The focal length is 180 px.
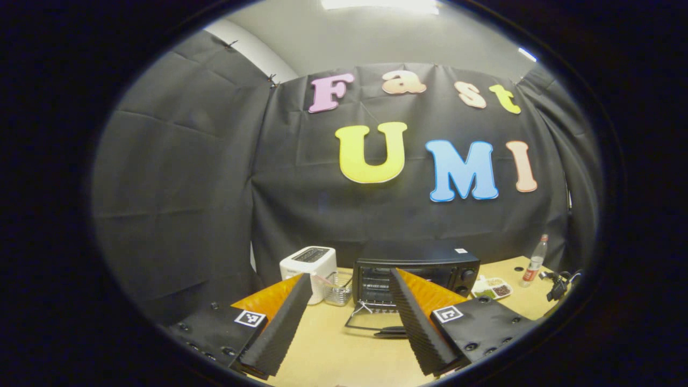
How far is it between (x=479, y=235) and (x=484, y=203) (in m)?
0.166

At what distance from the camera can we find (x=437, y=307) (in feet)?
0.234

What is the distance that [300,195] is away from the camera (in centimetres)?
83.3

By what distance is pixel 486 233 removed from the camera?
572 millimetres

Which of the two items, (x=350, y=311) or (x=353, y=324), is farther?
(x=350, y=311)

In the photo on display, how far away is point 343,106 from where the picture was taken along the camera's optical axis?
86.1 cm

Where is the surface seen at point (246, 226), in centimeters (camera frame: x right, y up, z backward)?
(-51.0, -17.8, -78.9)

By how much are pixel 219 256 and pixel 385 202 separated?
827 mm

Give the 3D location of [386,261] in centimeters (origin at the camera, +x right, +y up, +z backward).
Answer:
(11.1, -19.2, -41.0)

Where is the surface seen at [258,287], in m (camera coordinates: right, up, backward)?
(-0.519, -0.625, -0.815)

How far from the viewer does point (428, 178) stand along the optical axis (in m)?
0.690

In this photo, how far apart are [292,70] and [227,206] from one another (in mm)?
2846

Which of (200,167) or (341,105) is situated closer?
(200,167)

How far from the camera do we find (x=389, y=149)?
0.741 meters

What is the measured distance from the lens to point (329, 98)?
909 mm

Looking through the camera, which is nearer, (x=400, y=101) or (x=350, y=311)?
(x=350, y=311)

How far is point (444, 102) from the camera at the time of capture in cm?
69.2

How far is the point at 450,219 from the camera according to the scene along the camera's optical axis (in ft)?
2.108

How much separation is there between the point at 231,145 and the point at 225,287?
84.0 cm

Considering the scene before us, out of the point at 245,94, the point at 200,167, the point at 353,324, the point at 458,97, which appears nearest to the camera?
the point at 353,324

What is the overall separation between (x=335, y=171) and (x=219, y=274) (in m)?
0.812

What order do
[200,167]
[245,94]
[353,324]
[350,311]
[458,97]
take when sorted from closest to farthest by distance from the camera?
[353,324]
[350,311]
[200,167]
[458,97]
[245,94]

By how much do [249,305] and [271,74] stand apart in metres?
1.840
